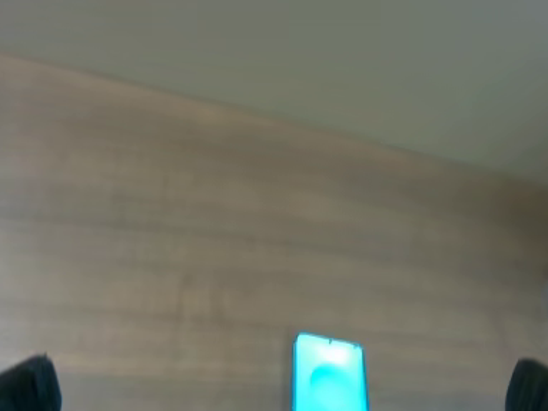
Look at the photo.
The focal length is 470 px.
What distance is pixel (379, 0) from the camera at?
553 mm

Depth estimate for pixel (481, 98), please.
670 mm

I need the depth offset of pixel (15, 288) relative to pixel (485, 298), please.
-187 mm

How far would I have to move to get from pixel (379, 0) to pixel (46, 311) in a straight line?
484 mm

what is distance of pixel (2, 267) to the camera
381 mm

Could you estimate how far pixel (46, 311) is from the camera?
369 mm

